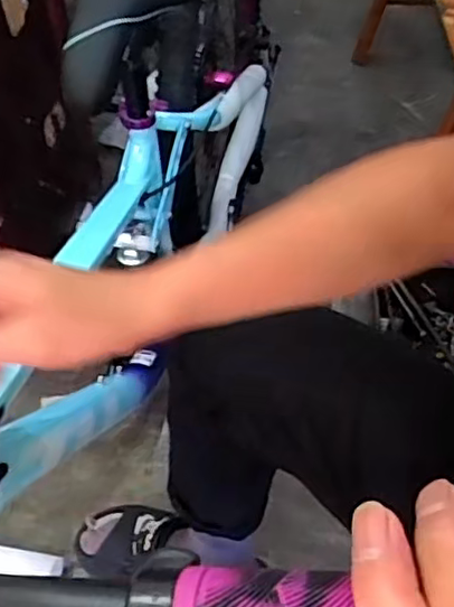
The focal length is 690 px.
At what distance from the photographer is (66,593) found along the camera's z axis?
8.89 inches

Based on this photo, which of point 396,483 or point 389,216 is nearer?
point 389,216

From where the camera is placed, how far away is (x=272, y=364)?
624 millimetres

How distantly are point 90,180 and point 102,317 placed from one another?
1.16 m

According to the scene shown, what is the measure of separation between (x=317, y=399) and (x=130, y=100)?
39.6 centimetres

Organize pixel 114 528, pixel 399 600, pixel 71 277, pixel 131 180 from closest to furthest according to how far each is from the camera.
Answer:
pixel 399 600, pixel 71 277, pixel 131 180, pixel 114 528

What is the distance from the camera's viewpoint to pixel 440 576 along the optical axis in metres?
0.18

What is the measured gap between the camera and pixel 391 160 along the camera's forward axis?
46.2cm

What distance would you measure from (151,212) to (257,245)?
0.43m

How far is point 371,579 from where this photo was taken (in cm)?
18.6

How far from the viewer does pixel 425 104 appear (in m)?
1.81

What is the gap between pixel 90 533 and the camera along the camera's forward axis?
38.03 inches

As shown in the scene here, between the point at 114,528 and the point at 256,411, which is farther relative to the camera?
the point at 114,528

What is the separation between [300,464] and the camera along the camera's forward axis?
0.60m

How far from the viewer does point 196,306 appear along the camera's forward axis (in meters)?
0.44

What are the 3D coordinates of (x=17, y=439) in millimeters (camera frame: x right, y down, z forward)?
(-172, 112, 569)

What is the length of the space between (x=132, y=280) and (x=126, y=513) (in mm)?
634

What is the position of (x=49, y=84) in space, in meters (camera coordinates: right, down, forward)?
(-0.316, -0.390, 1.247)

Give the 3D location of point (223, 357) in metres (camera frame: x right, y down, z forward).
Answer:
(-0.003, 0.050, 0.627)

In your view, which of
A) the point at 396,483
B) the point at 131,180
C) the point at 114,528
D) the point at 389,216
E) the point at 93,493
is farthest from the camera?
the point at 93,493

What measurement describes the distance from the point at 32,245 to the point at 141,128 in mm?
602

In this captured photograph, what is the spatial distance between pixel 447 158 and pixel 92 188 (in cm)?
116.2

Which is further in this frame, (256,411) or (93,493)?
(93,493)
